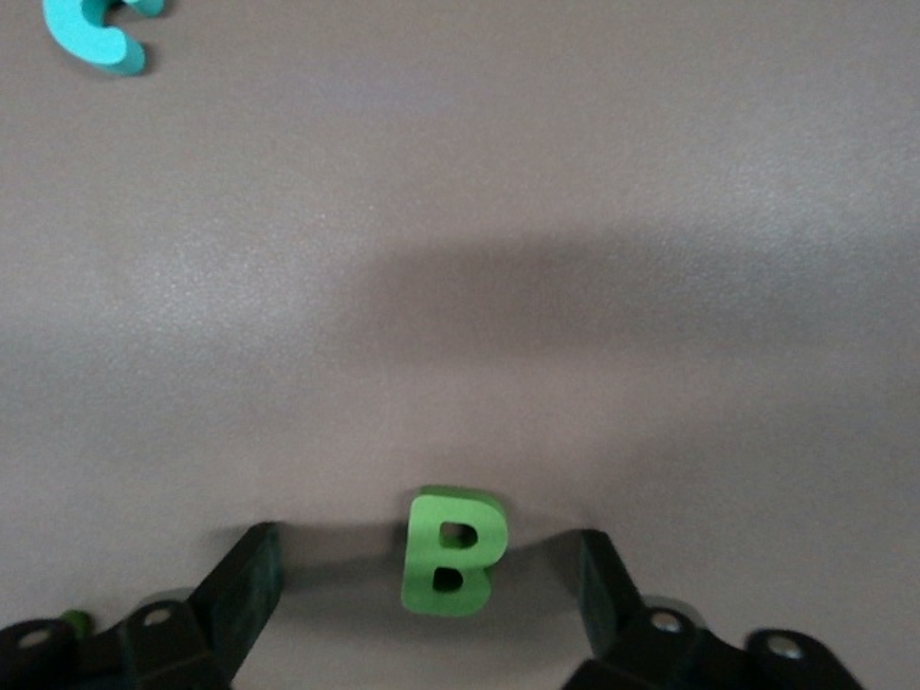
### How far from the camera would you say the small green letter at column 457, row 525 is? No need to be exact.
14 centimeters.

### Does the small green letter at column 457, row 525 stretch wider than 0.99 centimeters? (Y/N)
Y.

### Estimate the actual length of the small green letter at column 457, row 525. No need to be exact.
3 centimeters.

